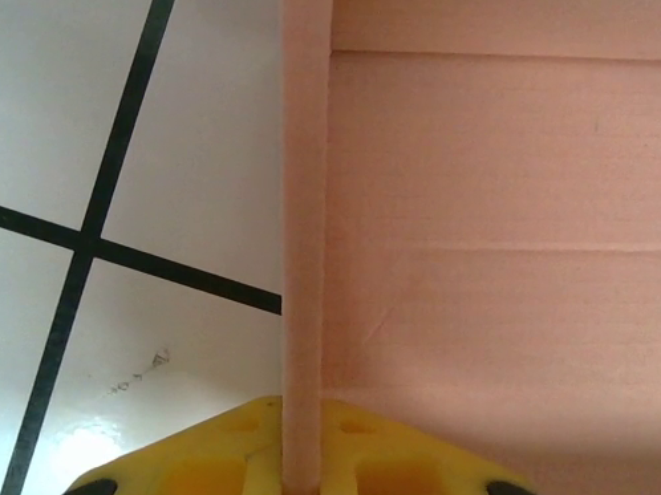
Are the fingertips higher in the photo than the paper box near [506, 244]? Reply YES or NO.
NO

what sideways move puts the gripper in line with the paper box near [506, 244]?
4.2 centimeters to the right

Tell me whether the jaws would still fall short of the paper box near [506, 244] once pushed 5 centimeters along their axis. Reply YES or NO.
NO

